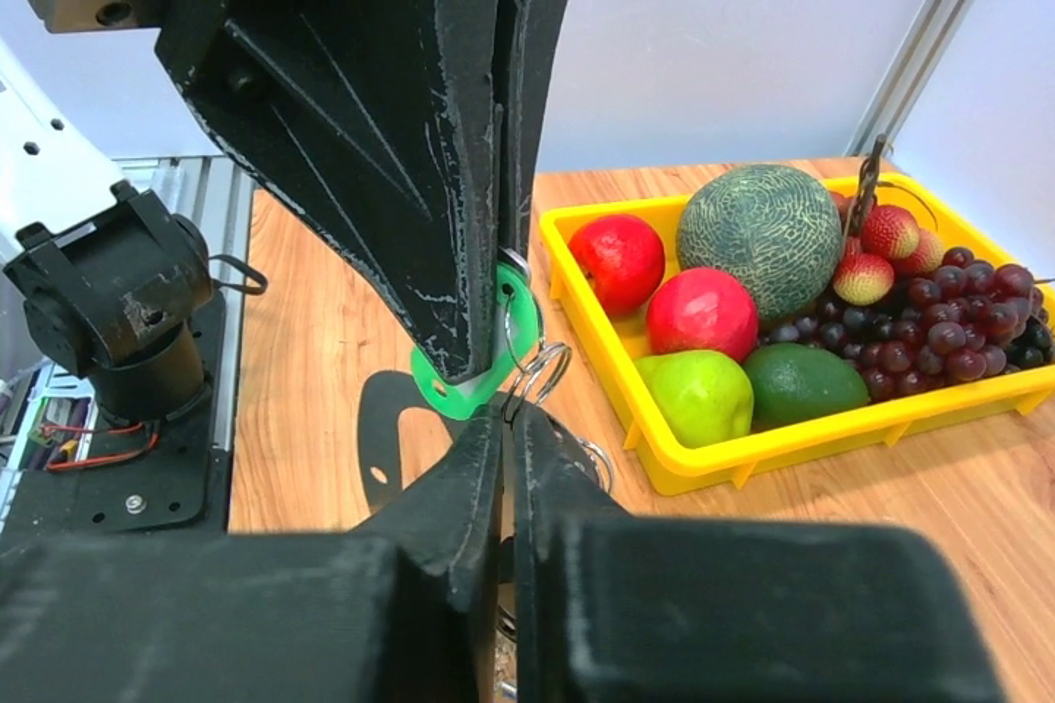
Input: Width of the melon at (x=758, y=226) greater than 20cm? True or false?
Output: false
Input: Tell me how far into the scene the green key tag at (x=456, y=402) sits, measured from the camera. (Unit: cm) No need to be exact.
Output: It's about 14cm away.
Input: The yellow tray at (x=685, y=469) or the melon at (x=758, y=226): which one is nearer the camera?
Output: The closer one is the yellow tray.
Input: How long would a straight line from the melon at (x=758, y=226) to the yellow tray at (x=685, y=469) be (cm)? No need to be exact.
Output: That's roughly 19cm.
